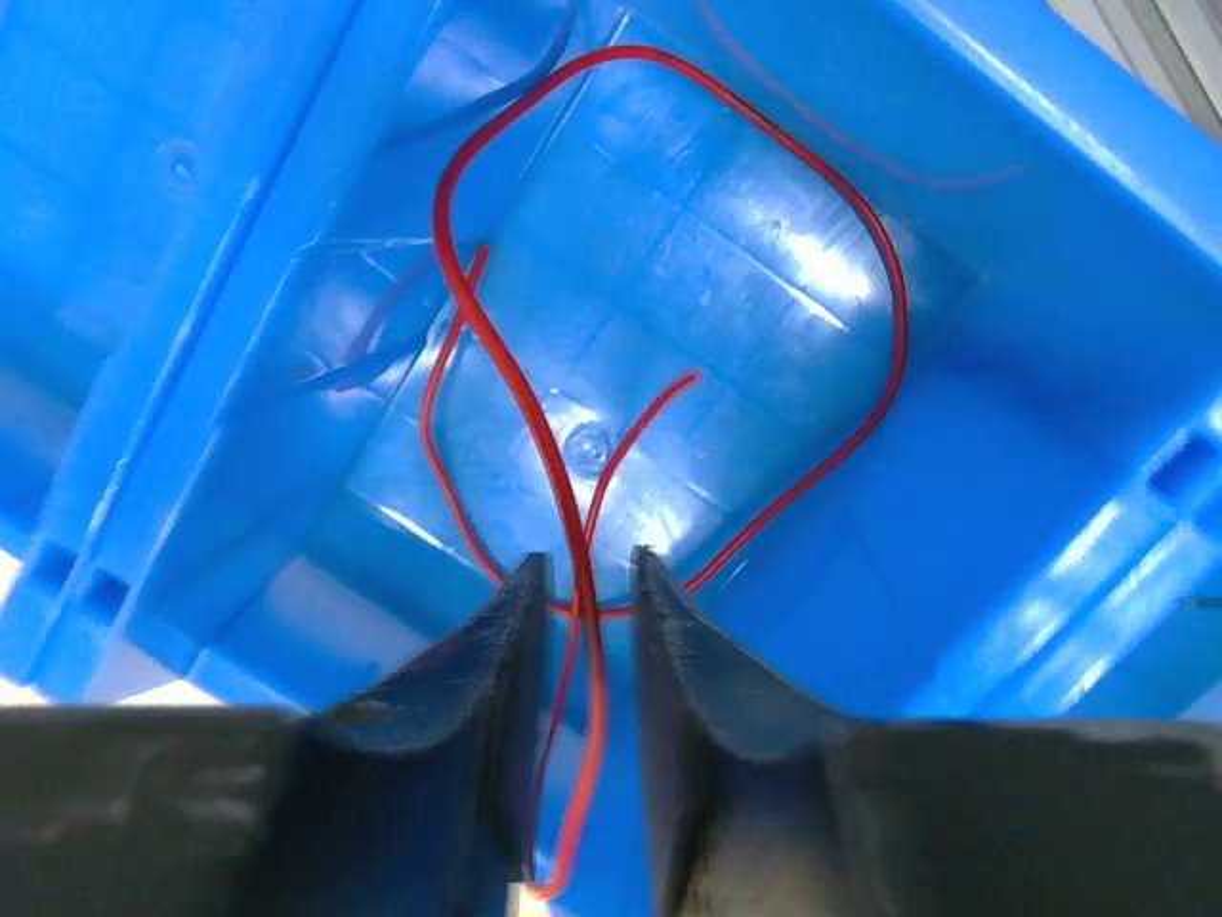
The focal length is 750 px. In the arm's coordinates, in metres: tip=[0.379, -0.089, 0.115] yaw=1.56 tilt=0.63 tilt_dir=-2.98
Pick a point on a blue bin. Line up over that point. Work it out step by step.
Blue bin: pixel (226, 526)
Where the gripper would land: (630, 453)
Offset right in the image ≈ -0.085 m
Offset up in the image ≈ 0.000 m
Image right, in the arm's axes = (cos(yaw), sin(yaw)) = (cos(1.56), sin(1.56)) = (0.011, 1.000)
Image up, in the arm's axes = (-sin(yaw), cos(yaw)) = (-1.000, 0.011)
Move = offset right · image right + offset up · image up = -0.085 · (0.011, 1.000) + 0.000 · (-1.000, 0.011) = (-0.001, -0.085) m
Goal = tip + move = (0.379, -0.089) + (-0.001, -0.085) = (0.378, -0.174) m
Distance to move = √((-0.001)² + (-0.085)²) = 0.085 m
Lined up to begin with (within 0.02 m)? 0.085 ≥ 0.02, so no
